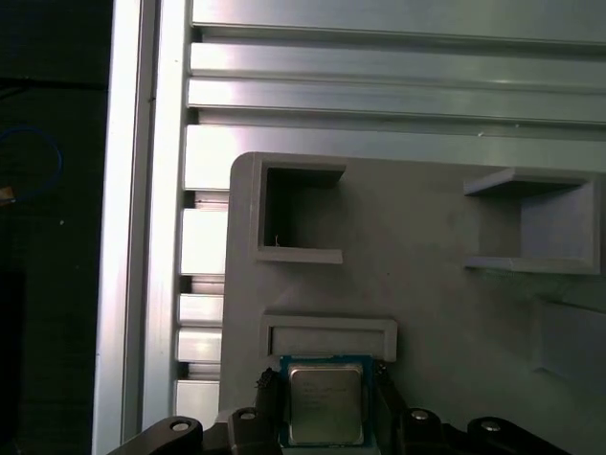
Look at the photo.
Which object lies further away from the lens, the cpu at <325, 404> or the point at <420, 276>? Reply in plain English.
From the camera's viewpoint, the farther of the cpu at <325, 404> and the point at <420, 276> is the point at <420, 276>.
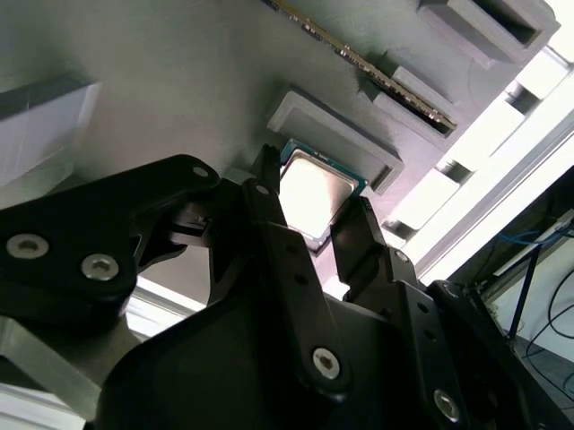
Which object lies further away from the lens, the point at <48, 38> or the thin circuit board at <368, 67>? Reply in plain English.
From the camera's viewpoint, the farther of the point at <48, 38> and the thin circuit board at <368, 67> is the point at <48, 38>.
